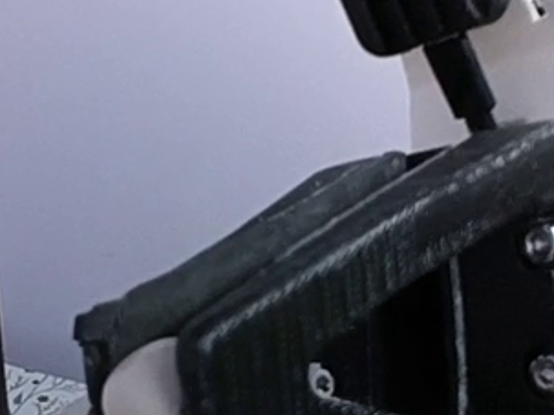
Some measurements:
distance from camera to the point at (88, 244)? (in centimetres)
That's 73.7 cm.
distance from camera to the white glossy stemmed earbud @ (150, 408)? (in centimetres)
That's 6.6 cm.
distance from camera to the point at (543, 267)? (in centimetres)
That's 9.3 cm.
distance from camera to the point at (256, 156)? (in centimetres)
That's 68.8 cm.
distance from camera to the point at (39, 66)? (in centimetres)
That's 71.2 cm.
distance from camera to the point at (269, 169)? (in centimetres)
That's 68.8 cm.
